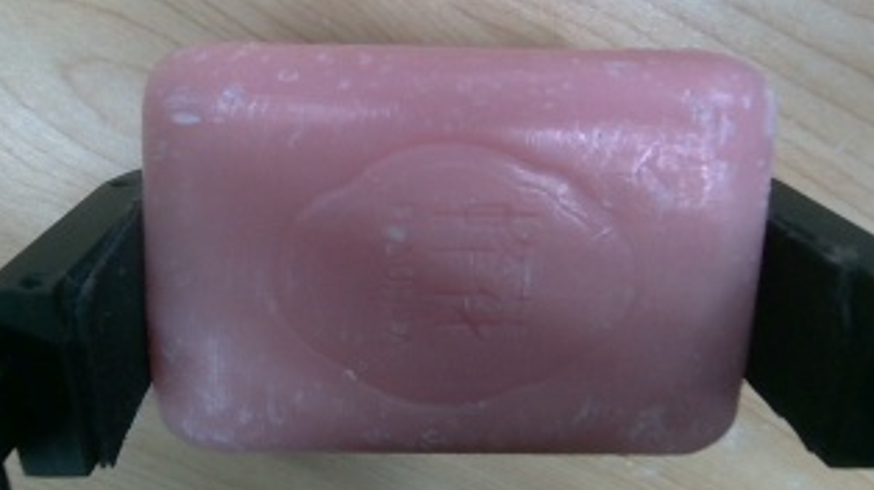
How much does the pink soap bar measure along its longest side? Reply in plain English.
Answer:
The longest measurement of the pink soap bar is around 2.8 inches.
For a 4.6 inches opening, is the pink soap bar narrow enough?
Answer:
Yes.
